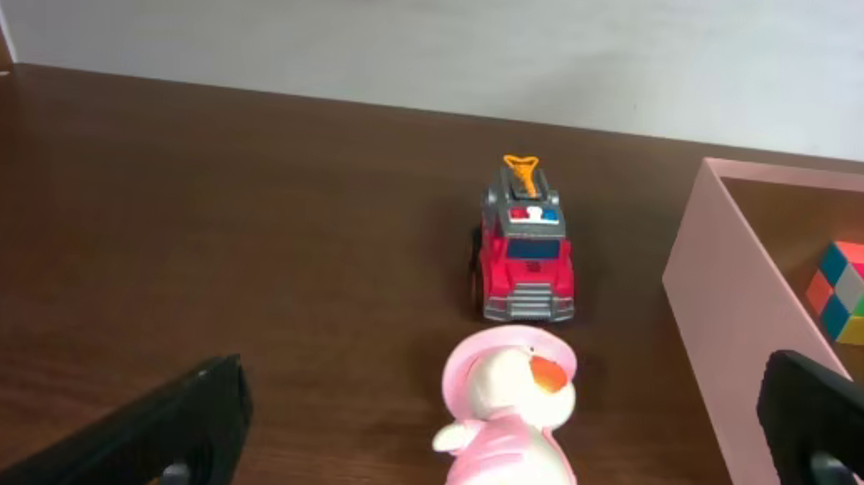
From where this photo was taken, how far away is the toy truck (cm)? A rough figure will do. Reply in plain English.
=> From the viewpoint of this photo, the toy truck is 32 cm away.
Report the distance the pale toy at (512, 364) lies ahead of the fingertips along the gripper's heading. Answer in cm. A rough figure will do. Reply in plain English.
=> The forward distance from the fingertips along the gripper's pointing direction to the pale toy is 12 cm.
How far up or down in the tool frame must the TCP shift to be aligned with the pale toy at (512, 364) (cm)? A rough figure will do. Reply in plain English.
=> The gripper's vertical error to the pale toy at (512, 364), expressed in its own frame, is 11 cm down.
